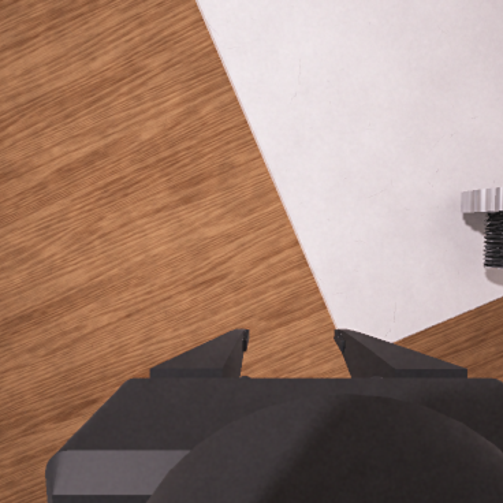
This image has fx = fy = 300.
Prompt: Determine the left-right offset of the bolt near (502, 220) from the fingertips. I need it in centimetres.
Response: Right: 15.0 centimetres

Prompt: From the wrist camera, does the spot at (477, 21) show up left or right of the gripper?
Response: Right

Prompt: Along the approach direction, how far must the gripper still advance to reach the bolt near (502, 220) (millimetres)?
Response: Approx. 60 millimetres

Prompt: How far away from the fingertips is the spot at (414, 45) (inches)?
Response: Approx. 8.9 inches

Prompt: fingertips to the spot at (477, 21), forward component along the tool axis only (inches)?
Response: Approx. 3.3 inches

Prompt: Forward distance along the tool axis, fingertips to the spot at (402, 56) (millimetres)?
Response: Approx. 85 millimetres

